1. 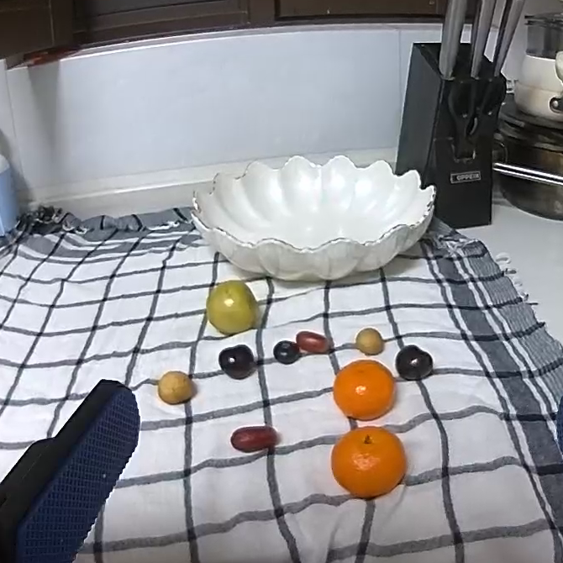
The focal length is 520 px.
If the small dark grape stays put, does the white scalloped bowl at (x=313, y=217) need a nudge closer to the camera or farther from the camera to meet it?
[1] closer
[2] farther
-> [1]
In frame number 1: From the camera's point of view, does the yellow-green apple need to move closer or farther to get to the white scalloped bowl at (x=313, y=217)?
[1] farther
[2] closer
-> [1]
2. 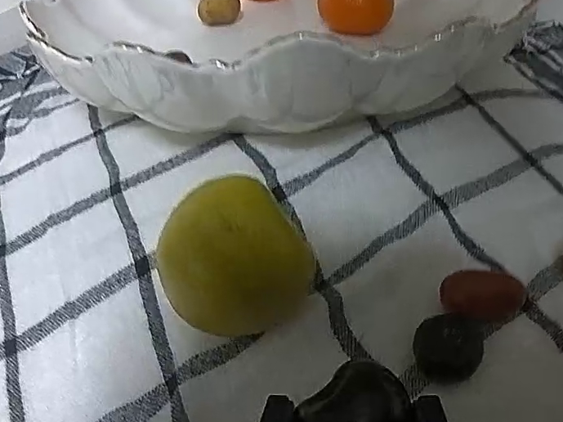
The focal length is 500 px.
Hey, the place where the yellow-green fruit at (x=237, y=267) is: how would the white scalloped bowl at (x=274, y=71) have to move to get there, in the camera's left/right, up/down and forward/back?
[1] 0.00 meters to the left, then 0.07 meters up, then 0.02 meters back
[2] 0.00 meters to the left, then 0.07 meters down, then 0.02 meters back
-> [2]
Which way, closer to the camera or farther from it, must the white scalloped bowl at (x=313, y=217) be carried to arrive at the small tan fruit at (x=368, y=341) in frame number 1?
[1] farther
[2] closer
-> [2]
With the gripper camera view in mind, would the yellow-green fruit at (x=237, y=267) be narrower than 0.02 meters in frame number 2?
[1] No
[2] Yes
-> [1]
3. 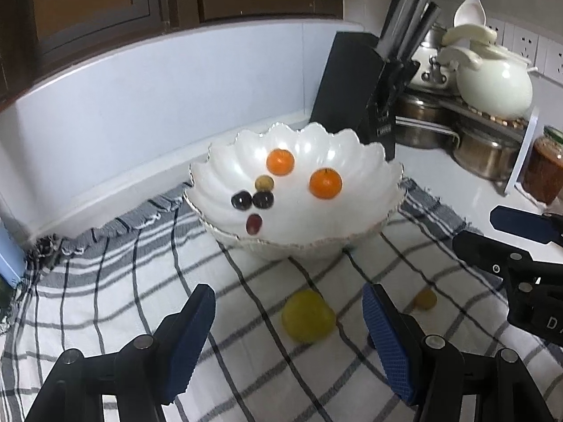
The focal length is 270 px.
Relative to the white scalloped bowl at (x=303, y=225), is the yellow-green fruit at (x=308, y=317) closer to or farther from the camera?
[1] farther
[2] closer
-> [2]
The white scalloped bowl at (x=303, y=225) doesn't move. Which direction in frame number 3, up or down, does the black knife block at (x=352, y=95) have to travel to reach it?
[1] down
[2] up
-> [1]
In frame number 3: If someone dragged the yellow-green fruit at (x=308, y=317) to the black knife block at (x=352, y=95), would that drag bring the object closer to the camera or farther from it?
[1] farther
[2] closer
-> [1]
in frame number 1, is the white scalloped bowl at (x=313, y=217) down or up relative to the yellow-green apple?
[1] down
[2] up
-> [2]
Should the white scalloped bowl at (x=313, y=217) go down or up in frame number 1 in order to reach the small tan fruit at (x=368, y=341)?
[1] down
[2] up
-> [1]
